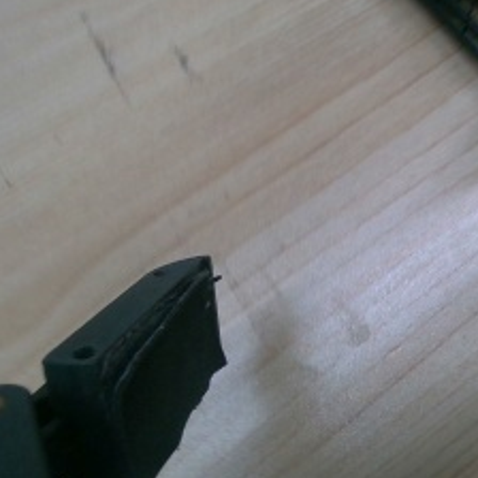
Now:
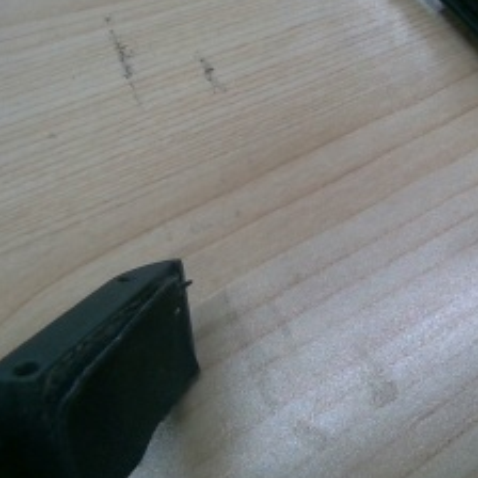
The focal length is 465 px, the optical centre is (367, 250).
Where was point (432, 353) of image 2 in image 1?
[396, 299]
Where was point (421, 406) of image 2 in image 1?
[389, 342]
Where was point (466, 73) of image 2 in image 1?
[418, 38]
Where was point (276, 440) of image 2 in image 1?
[278, 377]
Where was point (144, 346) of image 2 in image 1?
on the gripper
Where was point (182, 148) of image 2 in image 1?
[171, 139]
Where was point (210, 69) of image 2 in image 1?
[184, 59]
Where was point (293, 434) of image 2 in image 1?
[291, 372]
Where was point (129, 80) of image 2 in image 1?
[113, 77]
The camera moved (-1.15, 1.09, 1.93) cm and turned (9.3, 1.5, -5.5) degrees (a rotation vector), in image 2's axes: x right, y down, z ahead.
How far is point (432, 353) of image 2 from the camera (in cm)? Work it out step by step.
Match in image 1: (396, 299)
Lens distortion: small
Without the rotation = (396, 299) rotated by (-9.3, -1.5, 5.5) degrees = (376, 379)
Disparity in x = 376 - 432 = -56 px
Pixels from centre = 376 - 367 = 9 px
Depth = (focal length * move right - pixels from centre * move ahead) / disparity = (465 * (-1.15) - 9 * 1.93) / (-56) = (-534.75 - 17.37) / (-56) = -552.12 / (-56) = 9.9 cm
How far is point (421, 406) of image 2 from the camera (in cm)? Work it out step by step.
Match in image 1: (389, 342)
Lens distortion: small
Without the rotation = (389, 342) rotated by (-9.3, -1.5, 5.5) degrees = (364, 425)
Disparity in x = 364 - 421 = -57 px
Pixels from centre = 364 - 367 = -3 px
Depth = (focal length * move right - pixels from centre * move ahead) / disparity = (465 * (-1.15) - (-3) * 1.93) / (-57) = (-534.75 - (-5.79)) / (-57) = -528.96 / (-57) = 9.3 cm
